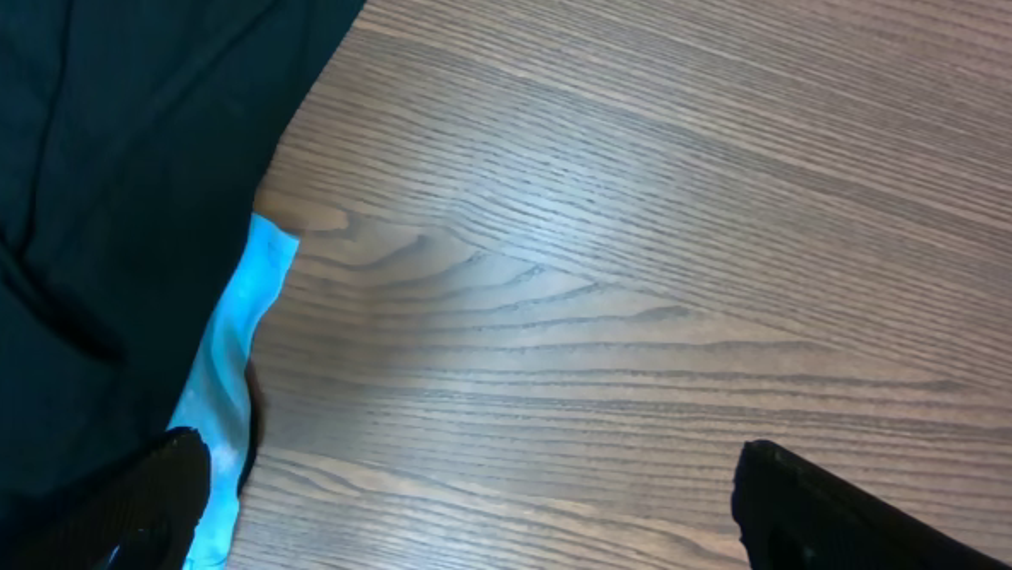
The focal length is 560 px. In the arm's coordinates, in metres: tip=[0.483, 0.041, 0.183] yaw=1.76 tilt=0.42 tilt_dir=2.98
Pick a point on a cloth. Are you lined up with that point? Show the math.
Cloth: at (125, 65)
Going straight down, the gripper lands at: (416, 308)
Offset right in the image ≈ -0.126 m
Offset up in the image ≈ 0.110 m
Image right, in the arm's axes = (cos(yaw), sin(yaw)) = (cos(1.76), sin(1.76)) = (-0.188, 0.982)
Image up, in the arm's axes = (-sin(yaw), cos(yaw)) = (-0.982, -0.188)
Move = offset right × image right + offset up × image up = -0.126 × (-0.188, 0.982) + 0.110 × (-0.982, -0.188) = (-0.084, -0.144) m
Goal = tip + move = (0.483, 0.041) + (-0.084, -0.144) = (0.399, -0.103) m
Distance to move = √((-0.084)² + (-0.144)²) = 0.167 m
Lined up (within 0.02 m)? 0.167 ≥ 0.02, so no
